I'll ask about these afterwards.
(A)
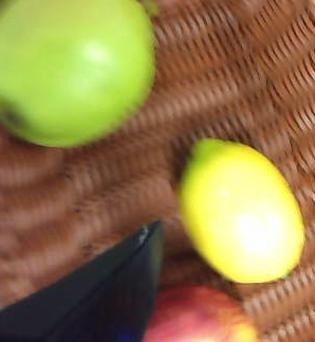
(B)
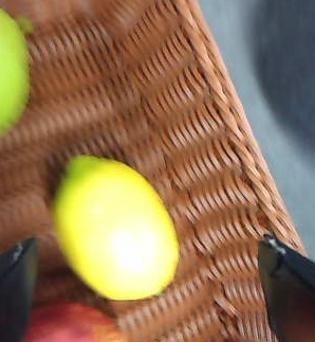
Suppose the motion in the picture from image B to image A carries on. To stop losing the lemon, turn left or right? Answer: right
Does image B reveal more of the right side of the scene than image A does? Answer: yes
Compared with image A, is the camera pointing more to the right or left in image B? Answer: right
